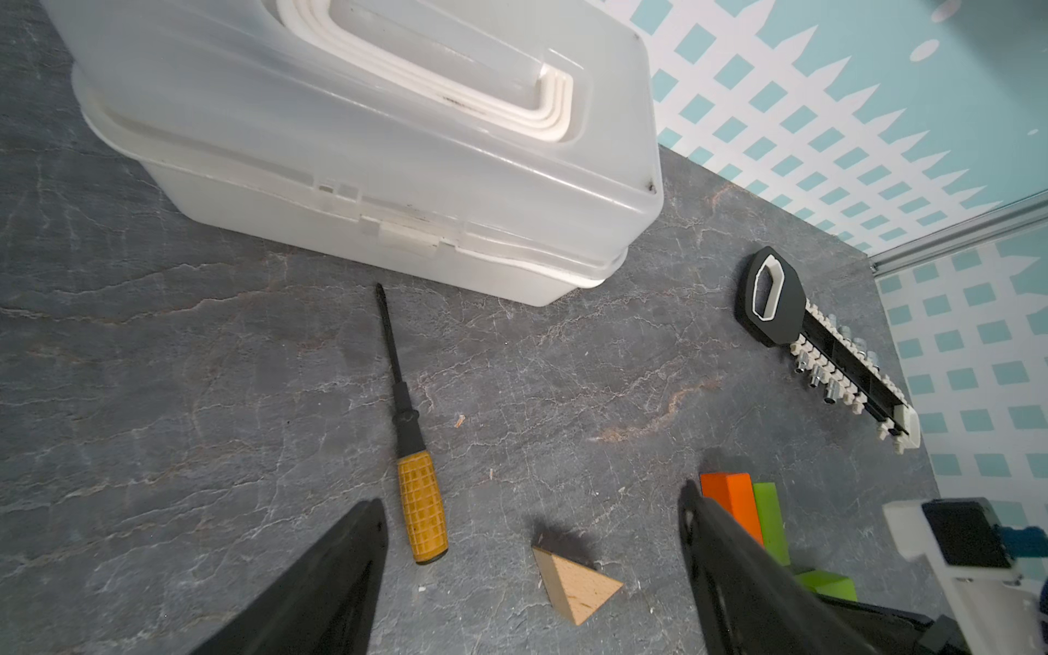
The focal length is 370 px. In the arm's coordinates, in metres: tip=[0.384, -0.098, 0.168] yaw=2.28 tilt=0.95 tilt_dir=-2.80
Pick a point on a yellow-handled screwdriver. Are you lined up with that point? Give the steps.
Yellow-handled screwdriver: at (423, 510)
Where the gripper would land if it went straight down: (421, 501)
Error right in the picture ≈ 0.002 m
Error up in the picture ≈ -0.004 m
Picture right, in the arm's axes = (cos(yaw), sin(yaw)) = (cos(2.28), sin(2.28)) = (-0.651, 0.759)
Picture up, in the arm's axes = (-sin(yaw), cos(yaw)) = (-0.759, -0.651)
Move = error right × picture right + error up × picture up = 0.002 × (-0.651, 0.759) + (-0.004) × (-0.759, -0.651) = (0.002, 0.004) m
Target = tip + move = (0.384, -0.098) + (0.002, 0.004) = (0.386, -0.094) m
Distance to move = √(0.002² + 0.004²) = 0.004 m
Lined up (within 0.02 m)? 0.004 < 0.02, so yes
